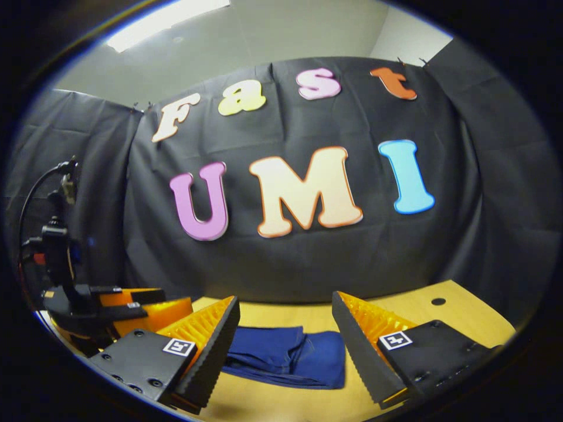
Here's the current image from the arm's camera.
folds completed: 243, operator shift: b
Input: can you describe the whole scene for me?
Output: a wide fisheye view shows a light wooden table with a folded piece of dark blue fabric on it, and two black and orange gripper fingers reaching in from the bottom. behind it hangs a black cloth backdrop with colorful letters spelling "fast umi". there's some more black and orange equipment off to the left.
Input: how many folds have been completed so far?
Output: 243 folds
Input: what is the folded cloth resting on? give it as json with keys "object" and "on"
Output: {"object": "folded cloth", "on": "table"}
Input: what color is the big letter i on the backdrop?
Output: the letter i is light blue.
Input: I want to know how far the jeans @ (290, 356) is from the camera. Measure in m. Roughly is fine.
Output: roughly 0.29 metres
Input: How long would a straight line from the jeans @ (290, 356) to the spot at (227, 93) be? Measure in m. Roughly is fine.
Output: roughly 1.10 metres
